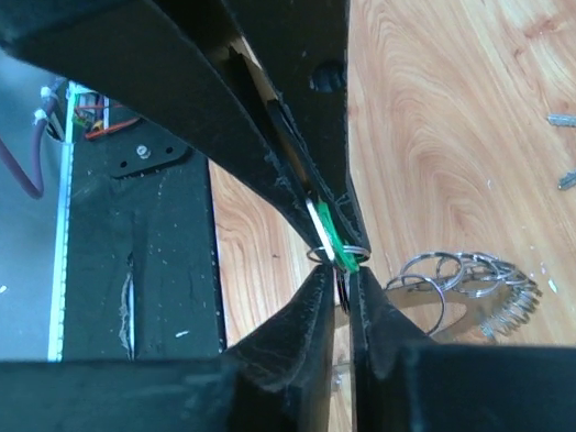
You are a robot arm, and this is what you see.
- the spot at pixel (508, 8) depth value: 36.7cm
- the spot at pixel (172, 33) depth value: 7.5cm
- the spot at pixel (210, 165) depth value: 38.7cm
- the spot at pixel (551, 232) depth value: 28.4cm
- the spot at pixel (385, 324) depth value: 9.1cm
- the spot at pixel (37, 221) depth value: 41.0cm
